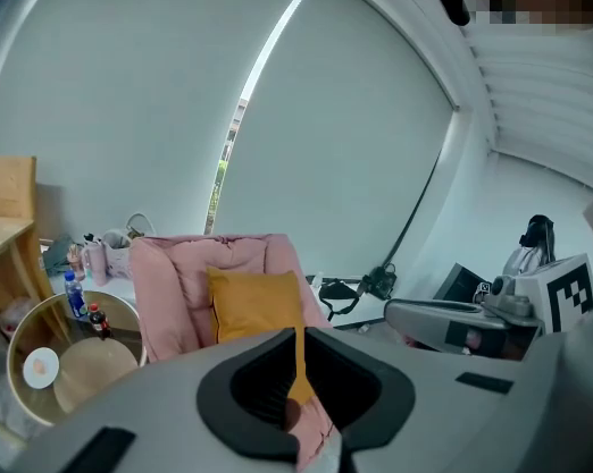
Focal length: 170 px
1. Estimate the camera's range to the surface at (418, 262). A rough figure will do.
154 cm
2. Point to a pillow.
(252, 302)
